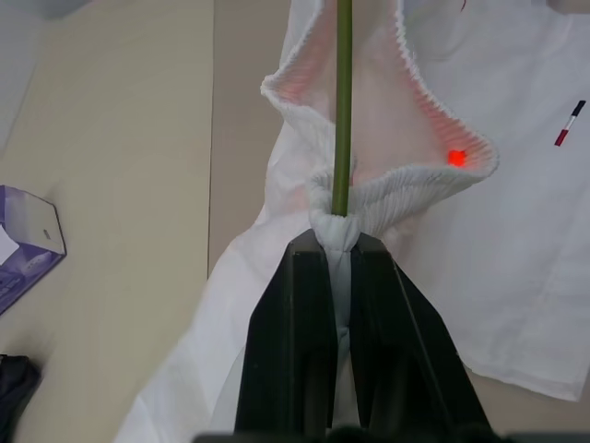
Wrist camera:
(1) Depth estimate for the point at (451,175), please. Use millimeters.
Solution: Its depth is about 94 millimeters.
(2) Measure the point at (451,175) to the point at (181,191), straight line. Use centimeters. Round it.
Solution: That's roughly 30 centimeters.
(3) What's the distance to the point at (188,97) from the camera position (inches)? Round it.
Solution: The depth is 16 inches.
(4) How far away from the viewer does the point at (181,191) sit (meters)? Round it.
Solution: 0.36 meters, roughly.
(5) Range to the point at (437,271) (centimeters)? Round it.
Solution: 22 centimeters, roughly.
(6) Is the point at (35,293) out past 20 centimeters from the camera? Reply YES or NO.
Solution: YES
